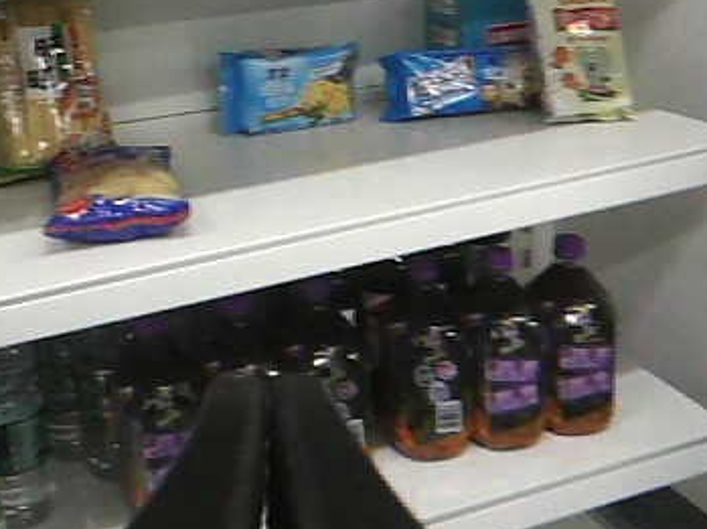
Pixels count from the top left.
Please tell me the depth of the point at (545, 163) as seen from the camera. 0.939 meters
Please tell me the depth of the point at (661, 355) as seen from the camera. 1.479 meters
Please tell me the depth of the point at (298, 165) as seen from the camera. 0.970 meters
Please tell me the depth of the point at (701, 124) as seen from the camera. 1.032 meters
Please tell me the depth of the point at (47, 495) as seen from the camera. 0.957 meters
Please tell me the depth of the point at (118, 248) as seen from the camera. 0.770 meters
